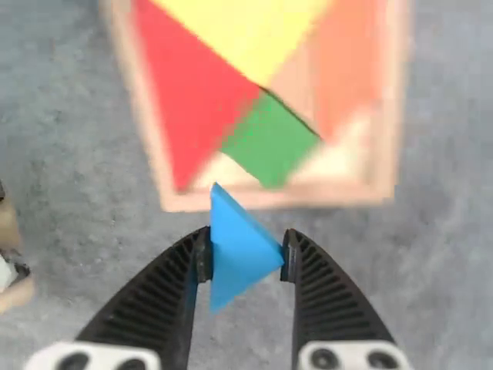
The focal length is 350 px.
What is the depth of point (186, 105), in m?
0.16
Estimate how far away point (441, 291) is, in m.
0.22
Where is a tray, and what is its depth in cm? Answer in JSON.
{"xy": [269, 201], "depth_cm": 18.3}
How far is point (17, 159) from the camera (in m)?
0.18
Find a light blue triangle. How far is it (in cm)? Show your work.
Location: (234, 266)
Opposite edges: (213, 247), (281, 247)
Span in the image = 281 - 213 = 68 px
Real span ≈ 2.4 cm
Depth = focal length · real span / span in the image = 350 · 2.4 / 68 = 12.4 cm
